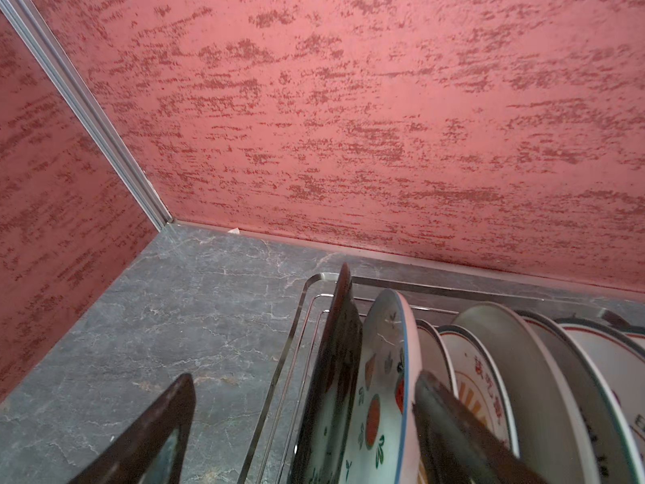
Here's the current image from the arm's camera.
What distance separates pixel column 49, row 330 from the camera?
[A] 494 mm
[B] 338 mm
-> A
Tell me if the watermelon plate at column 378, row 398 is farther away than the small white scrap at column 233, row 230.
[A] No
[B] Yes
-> A
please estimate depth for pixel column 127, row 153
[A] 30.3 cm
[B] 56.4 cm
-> B
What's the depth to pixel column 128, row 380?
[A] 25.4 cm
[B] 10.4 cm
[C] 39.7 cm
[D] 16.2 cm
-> C
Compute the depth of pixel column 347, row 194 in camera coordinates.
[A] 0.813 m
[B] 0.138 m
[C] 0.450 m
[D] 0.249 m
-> C
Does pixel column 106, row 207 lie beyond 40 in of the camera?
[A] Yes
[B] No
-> B
